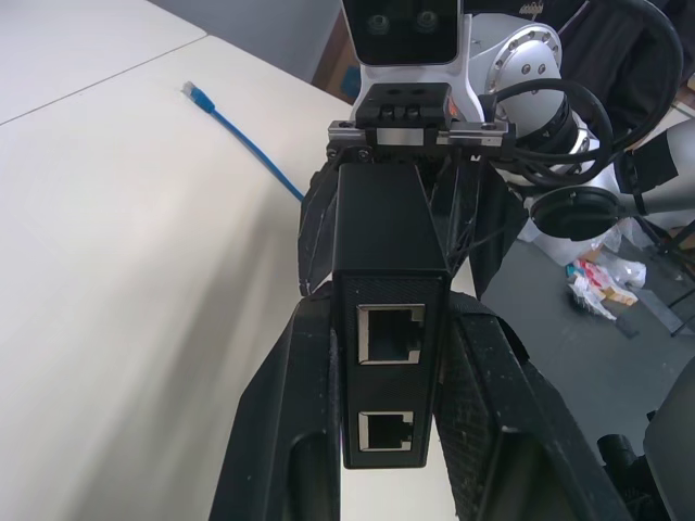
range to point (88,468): 16.6 cm
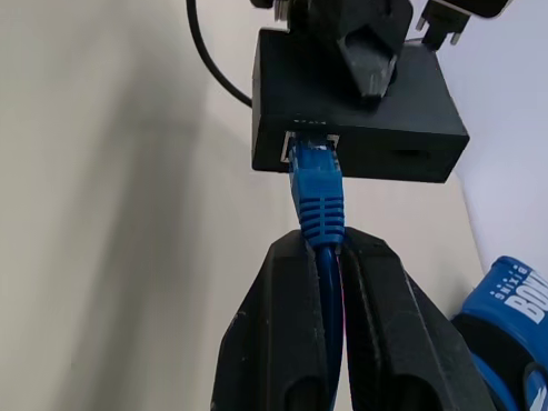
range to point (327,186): 9.8 cm
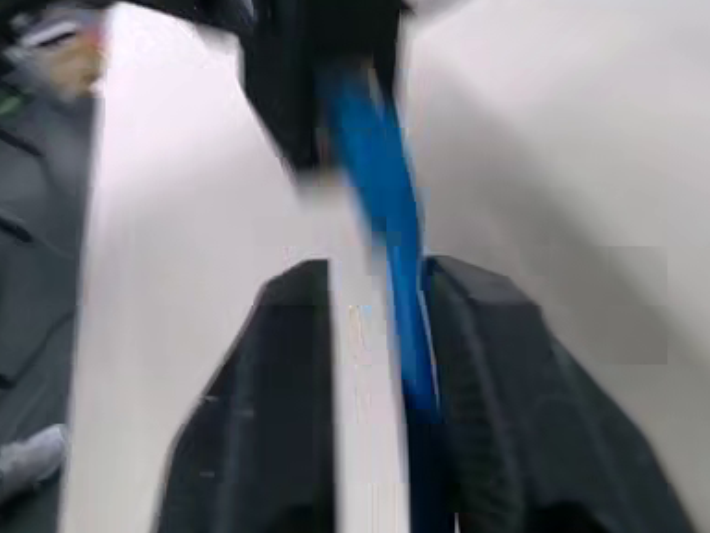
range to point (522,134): 30.2 cm
